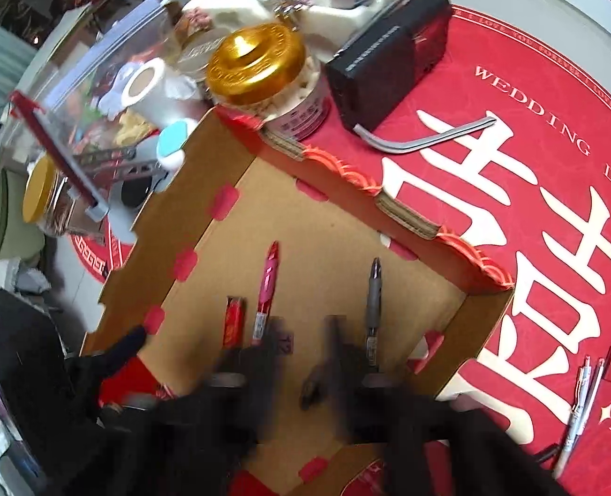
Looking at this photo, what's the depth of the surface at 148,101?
~232 mm
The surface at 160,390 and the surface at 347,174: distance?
~297 mm
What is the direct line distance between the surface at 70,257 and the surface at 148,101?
~1264 mm
